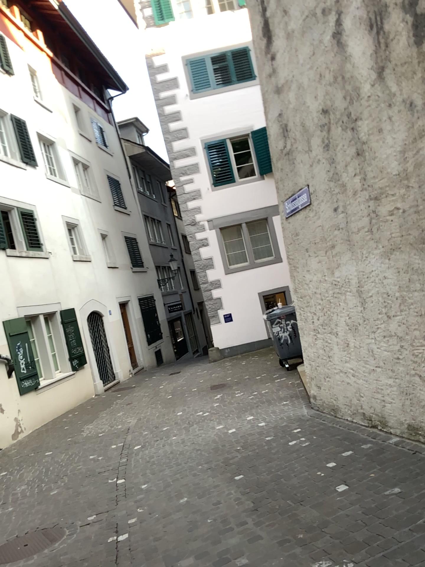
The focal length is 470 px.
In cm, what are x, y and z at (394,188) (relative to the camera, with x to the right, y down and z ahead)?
(138, -67, 355)

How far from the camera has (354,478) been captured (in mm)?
3631

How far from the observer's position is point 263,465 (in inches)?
182

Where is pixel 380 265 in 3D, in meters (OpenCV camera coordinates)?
(1.42, -0.10, 3.95)

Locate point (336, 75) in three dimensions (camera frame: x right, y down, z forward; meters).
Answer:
(1.09, -1.75, 4.08)

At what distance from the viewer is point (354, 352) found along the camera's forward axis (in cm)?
473

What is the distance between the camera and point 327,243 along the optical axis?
196 inches

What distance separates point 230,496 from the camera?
13.6ft

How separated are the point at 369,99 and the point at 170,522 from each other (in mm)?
3819

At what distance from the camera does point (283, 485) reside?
3.97m

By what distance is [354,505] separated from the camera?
3.20 m

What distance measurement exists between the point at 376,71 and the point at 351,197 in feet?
3.60

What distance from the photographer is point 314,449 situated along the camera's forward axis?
4.58 metres

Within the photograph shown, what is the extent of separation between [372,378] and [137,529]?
2522 mm

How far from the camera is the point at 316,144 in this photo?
15.6 ft
